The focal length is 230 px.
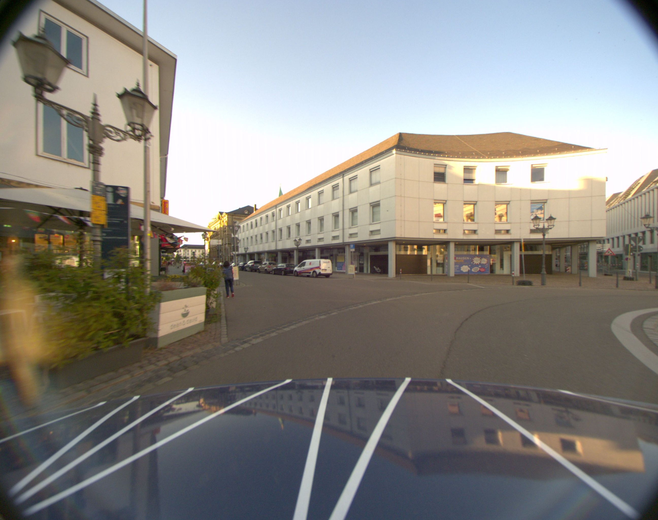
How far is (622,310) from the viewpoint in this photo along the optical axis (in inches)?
285

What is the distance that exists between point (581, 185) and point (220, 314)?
3125cm

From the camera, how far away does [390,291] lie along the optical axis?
12.4m

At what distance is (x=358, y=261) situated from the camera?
2949 centimetres

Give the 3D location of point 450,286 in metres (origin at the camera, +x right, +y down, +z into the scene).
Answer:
(7.68, 1.54, 14.73)

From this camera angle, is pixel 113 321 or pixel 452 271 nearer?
pixel 113 321

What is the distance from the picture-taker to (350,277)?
23308 mm

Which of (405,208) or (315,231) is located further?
(315,231)

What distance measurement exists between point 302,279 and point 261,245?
31577mm

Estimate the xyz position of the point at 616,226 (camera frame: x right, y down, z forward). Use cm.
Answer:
(5815, -724, 4701)

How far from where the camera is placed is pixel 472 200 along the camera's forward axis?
884 inches

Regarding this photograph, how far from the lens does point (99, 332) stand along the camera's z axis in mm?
2896

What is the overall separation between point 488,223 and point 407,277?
956 cm

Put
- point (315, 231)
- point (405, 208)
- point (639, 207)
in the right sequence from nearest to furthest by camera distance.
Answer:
point (405, 208) < point (315, 231) < point (639, 207)

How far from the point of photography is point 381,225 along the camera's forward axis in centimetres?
2217

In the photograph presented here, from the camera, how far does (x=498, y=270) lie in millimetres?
25942

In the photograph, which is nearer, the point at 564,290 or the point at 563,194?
the point at 564,290

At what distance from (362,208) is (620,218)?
2294 inches

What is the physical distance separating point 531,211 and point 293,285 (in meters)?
23.7

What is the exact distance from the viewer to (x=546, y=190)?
71.8ft

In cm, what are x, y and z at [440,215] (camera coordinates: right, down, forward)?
(1076, -453, 2250)

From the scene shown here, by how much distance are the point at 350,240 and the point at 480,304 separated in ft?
59.1

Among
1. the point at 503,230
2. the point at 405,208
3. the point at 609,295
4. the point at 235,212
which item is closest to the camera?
the point at 609,295
